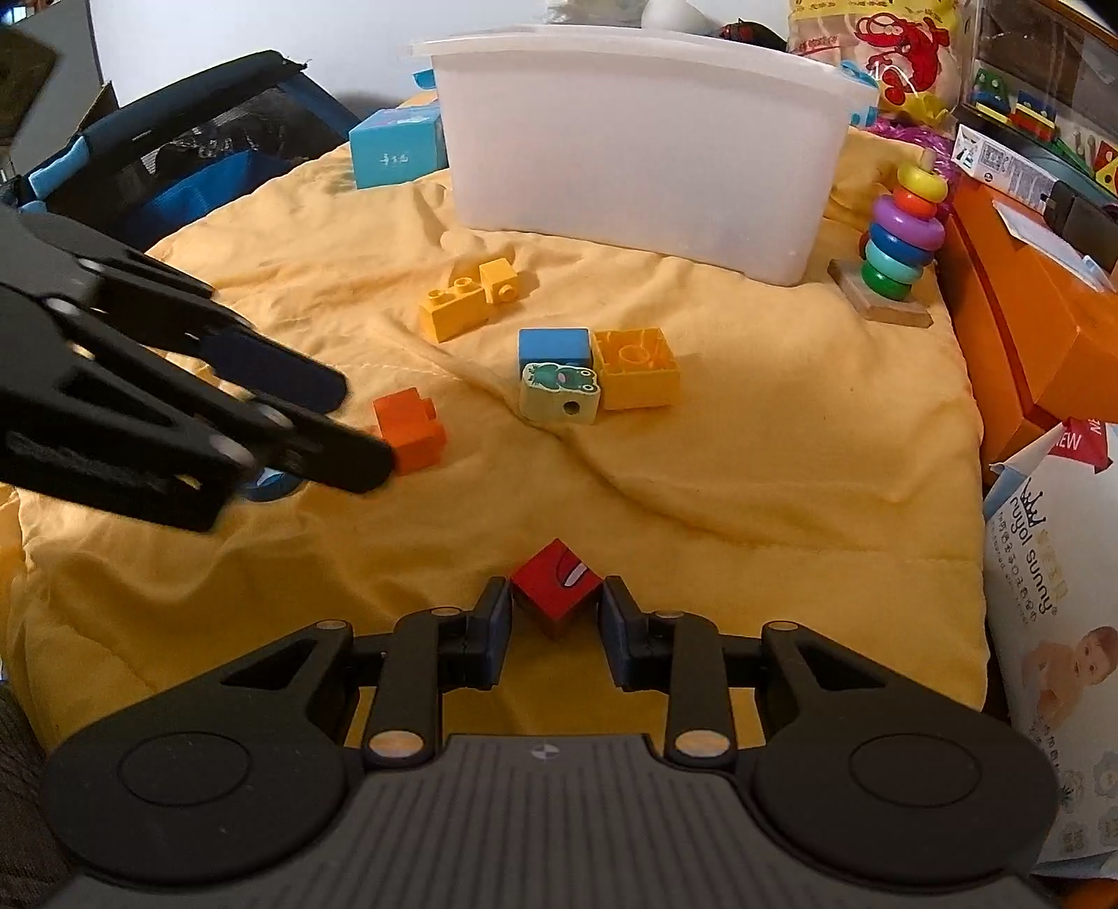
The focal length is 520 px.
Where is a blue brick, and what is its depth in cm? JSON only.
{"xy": [541, 345], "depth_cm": 21.6}
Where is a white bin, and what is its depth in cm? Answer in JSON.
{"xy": [689, 146], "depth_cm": 22.8}
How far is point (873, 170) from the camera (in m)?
0.28
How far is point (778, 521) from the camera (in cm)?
16.7
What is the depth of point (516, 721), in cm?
13.0
